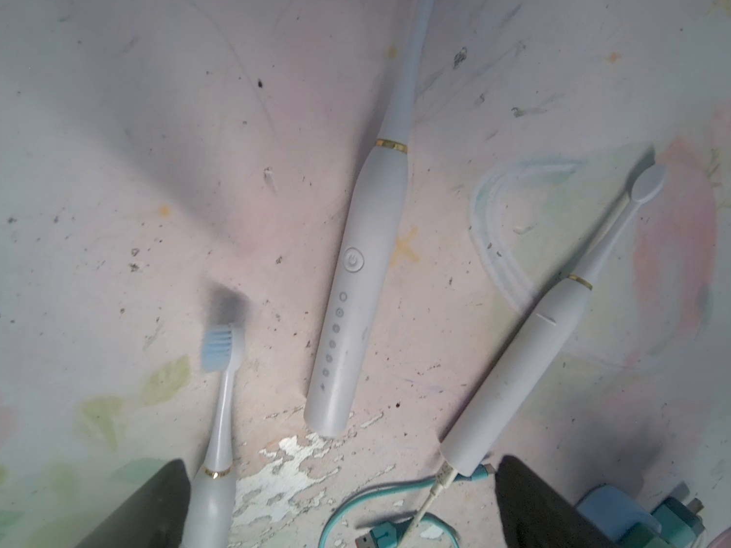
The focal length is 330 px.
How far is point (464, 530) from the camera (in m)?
0.277
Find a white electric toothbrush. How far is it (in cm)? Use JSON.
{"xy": [548, 327], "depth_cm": 19.8}
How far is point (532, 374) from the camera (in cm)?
20.2
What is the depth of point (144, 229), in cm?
13.8
